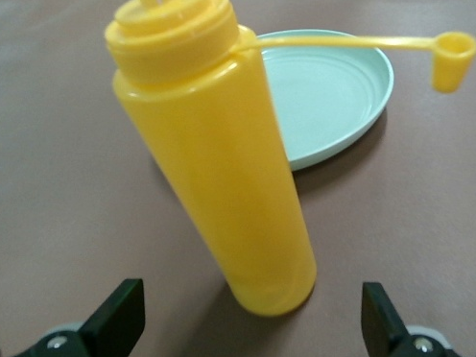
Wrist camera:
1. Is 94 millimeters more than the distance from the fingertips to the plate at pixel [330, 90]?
No
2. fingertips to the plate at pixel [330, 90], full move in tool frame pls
55 millimeters to the right, 95 millimeters up, 163 millimeters forward
